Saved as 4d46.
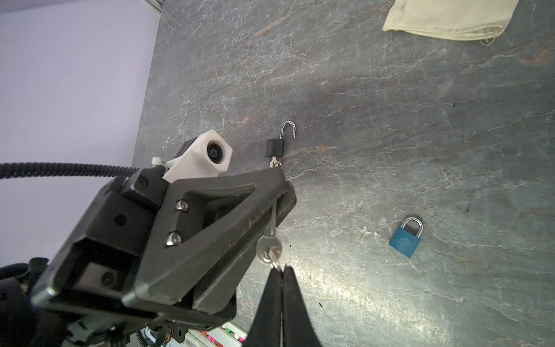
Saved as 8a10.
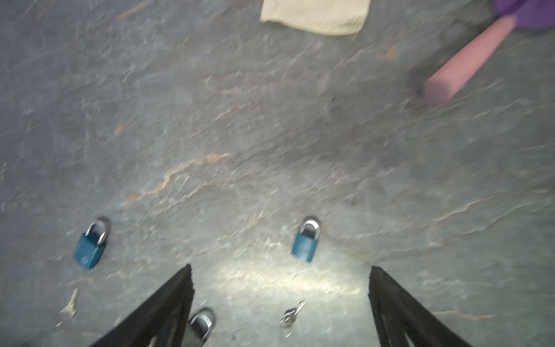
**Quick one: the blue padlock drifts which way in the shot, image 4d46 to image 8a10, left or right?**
Left

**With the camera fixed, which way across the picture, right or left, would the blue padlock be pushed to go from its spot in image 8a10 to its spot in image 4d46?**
Right

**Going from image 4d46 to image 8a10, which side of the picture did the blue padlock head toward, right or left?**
Left

